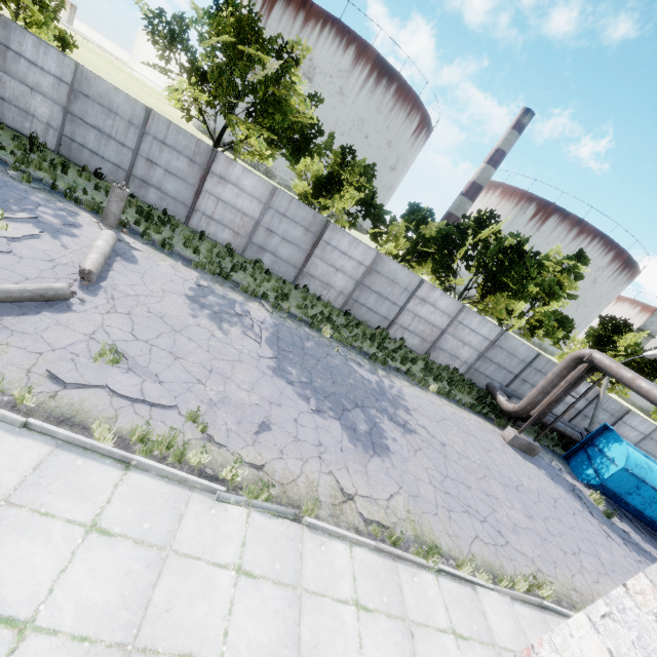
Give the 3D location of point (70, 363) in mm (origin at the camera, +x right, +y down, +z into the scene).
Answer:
(-4587, 629, 5836)

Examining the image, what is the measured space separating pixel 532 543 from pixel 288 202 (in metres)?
15.5

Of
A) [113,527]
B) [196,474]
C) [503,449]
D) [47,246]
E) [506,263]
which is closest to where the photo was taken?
[113,527]

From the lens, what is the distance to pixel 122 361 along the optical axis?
6.60m

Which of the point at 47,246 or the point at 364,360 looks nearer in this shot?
the point at 47,246

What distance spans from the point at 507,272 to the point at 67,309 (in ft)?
66.7

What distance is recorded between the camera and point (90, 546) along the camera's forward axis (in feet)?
13.0

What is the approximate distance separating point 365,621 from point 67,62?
66.1ft

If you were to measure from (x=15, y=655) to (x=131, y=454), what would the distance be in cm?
227

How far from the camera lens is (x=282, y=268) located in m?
16.7

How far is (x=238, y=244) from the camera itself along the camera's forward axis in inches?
636

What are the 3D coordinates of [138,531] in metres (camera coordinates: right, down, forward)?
(-2.53, 2.69, 4.36)

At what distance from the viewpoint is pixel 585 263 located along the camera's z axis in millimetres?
23078

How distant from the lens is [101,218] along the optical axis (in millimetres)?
11461

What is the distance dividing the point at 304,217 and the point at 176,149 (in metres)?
6.16

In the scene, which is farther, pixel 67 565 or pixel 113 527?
pixel 113 527

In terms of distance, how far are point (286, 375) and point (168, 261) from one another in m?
6.09

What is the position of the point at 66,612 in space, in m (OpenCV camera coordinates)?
(-2.73, 2.96, 3.42)

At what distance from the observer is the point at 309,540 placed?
5598mm

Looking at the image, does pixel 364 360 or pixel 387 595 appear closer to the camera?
pixel 387 595

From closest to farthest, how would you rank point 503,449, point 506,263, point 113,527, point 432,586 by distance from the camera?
point 113,527, point 432,586, point 503,449, point 506,263

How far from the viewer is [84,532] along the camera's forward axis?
4.05 m

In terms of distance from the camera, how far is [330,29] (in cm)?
6159
